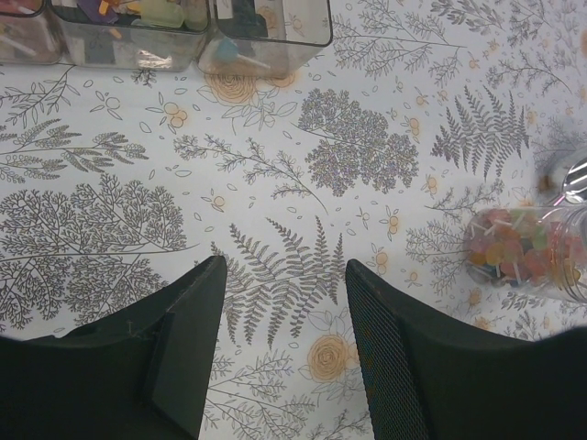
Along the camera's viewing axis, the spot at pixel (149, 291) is 9.6 in out.
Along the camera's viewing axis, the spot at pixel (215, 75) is 10.3 in out.
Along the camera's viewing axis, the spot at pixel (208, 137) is 10.2 in out.
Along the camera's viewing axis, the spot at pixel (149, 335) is 2.9 in out.
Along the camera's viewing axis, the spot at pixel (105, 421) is 2.4 in out.
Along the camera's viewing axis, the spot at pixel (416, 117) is 13.4 in out.
